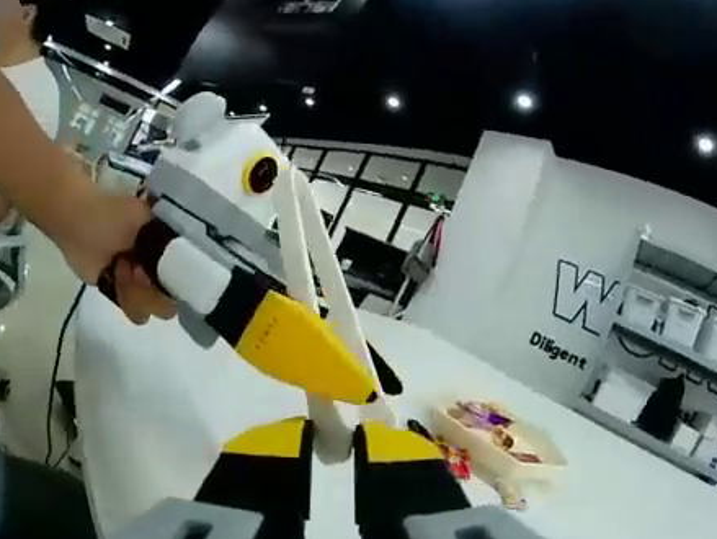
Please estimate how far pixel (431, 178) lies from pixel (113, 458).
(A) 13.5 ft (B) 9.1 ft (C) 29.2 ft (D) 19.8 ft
A
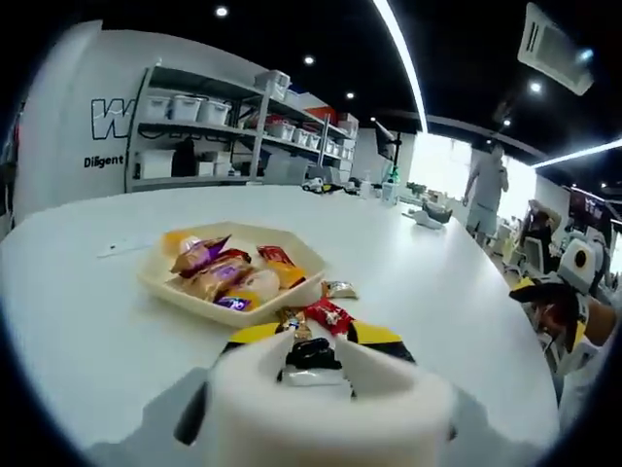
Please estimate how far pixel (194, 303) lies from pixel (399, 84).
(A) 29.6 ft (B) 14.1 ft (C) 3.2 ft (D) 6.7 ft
B
